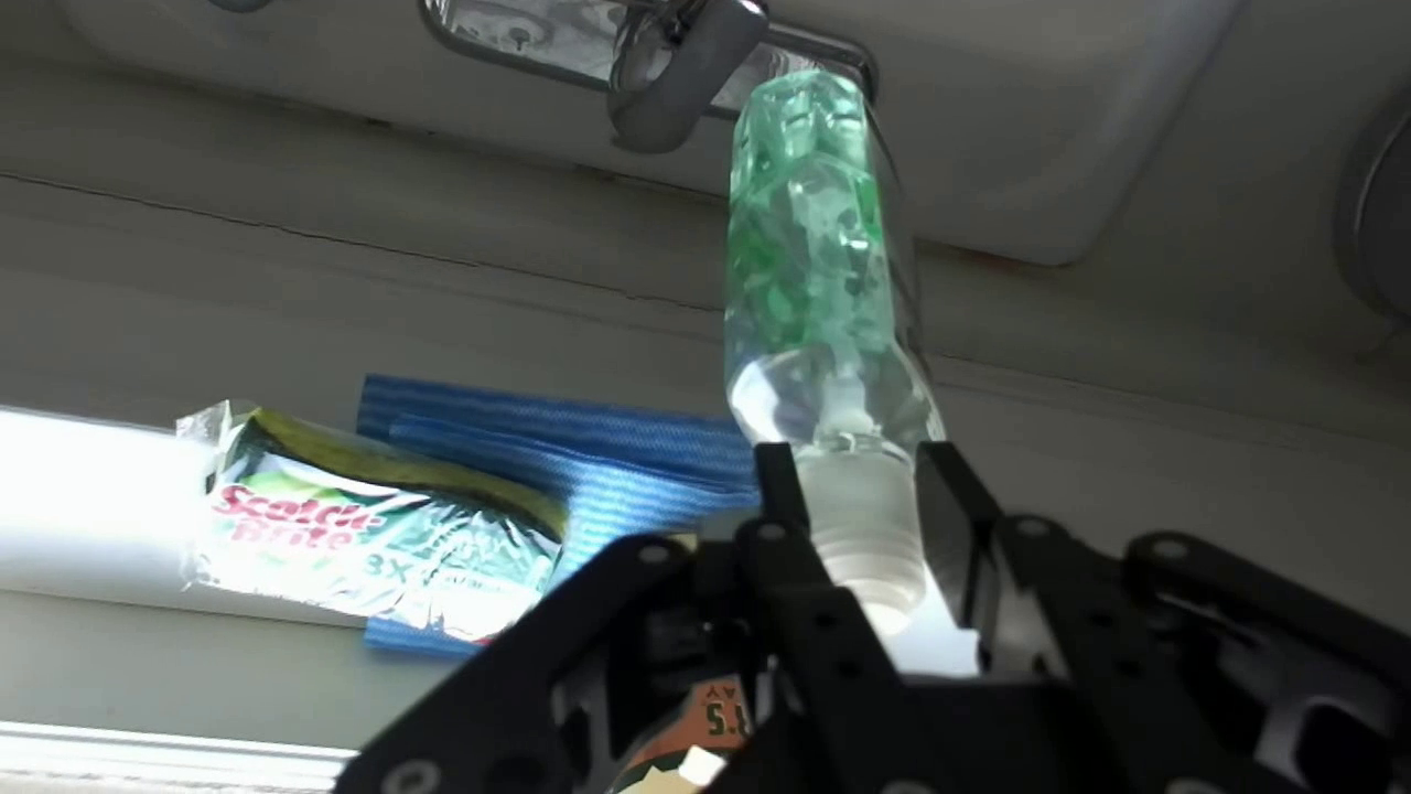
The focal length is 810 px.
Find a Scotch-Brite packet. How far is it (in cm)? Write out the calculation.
Pixel: (365, 530)
Edge pixels: (207, 491), (553, 564)
Size in pixels = √((553 - 207)² + (564 - 491)²) = 354 px
Real size ≈ 11.9 cm
Depth = focal length × real size / size in pixels = 810 × 11.9 / 354 = 27.2 cm
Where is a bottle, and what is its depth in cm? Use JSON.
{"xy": [825, 382], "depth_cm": 17.8}
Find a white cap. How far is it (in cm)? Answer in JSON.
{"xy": [860, 486], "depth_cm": 16.7}
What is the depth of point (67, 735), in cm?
30.4
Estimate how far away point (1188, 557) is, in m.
0.117
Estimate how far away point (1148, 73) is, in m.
0.466
